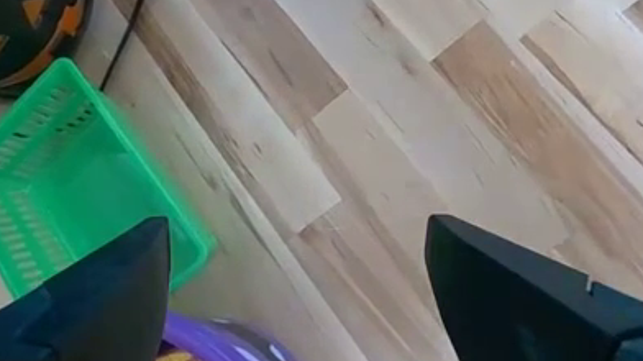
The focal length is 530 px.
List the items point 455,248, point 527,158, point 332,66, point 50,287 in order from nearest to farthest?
point 50,287, point 455,248, point 527,158, point 332,66

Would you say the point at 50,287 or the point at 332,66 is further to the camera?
the point at 332,66

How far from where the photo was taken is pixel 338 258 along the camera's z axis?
0.318m

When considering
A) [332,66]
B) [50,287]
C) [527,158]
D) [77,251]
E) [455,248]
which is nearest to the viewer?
[50,287]

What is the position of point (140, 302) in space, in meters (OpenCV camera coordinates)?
(-0.029, 0.019, 0.083)

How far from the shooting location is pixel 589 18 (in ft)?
0.983

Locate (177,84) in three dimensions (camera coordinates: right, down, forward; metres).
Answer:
(-0.096, -0.064, 0.345)

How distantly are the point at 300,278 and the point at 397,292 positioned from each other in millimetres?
56

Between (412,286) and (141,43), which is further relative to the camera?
(141,43)

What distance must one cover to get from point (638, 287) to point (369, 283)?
0.437 ft

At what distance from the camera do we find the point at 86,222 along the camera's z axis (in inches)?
13.89

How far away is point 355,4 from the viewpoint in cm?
32.5

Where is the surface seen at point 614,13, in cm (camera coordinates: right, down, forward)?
(15.5, -8.9, 29.8)

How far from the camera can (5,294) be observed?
36.0 cm

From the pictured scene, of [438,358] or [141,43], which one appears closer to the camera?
[438,358]

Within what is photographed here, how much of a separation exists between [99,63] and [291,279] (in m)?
0.202

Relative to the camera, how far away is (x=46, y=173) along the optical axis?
358 millimetres

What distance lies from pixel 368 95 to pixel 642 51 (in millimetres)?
143

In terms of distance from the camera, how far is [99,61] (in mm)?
358

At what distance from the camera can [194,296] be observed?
33.4 centimetres

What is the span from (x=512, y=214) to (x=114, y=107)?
0.824 feet

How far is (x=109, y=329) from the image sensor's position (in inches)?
2.76

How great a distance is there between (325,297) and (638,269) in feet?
0.528
